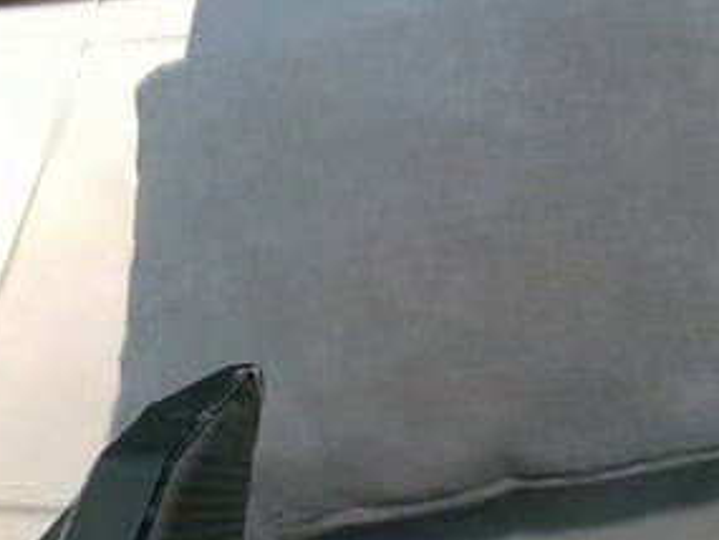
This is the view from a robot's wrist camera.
The distance separating the point at (x=609, y=8) and the pillow near (x=558, y=230) is roughly 9.8 centimeters.
Of the point at (x=541, y=495) and the pillow near (x=558, y=230), nearest the camera position is the pillow near (x=558, y=230).
Relative to the camera, the point at (x=286, y=357) sits at a depth of 39.4 centimeters.
Measured point to point, the point at (x=581, y=104) and the point at (x=679, y=64) are 4.0 centimeters apart.
The distance from the camera to the point at (x=609, y=8) is 39.7 centimeters.
